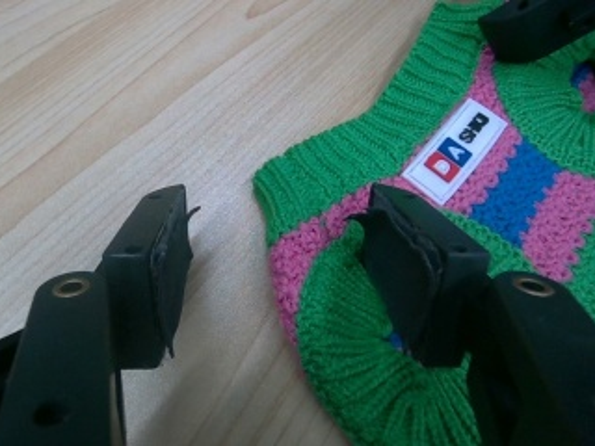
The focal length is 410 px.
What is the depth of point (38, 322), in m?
0.061
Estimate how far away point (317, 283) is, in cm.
9.0
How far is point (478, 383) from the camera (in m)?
0.065
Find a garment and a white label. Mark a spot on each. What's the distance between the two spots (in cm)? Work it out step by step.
Garment: pixel (545, 203), depth: about 11.3 cm
White label: pixel (447, 160), depth: about 11.6 cm
Offset in the image plane: about 3.0 cm
Depth offset = 11.6 - 11.3 = 0.3 cm
Straight-line distance = sqrt(offset in the image plane^2 + depth offset^2) = sqrt(3.0^2 + 0.3^2) = 3.0 cm
